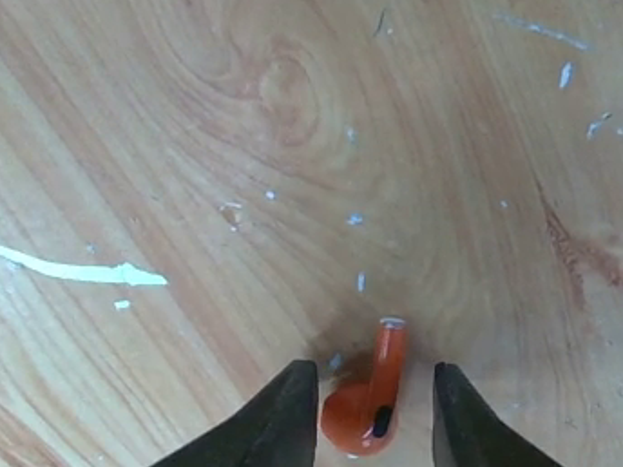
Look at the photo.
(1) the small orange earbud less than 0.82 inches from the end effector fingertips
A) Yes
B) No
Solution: A)
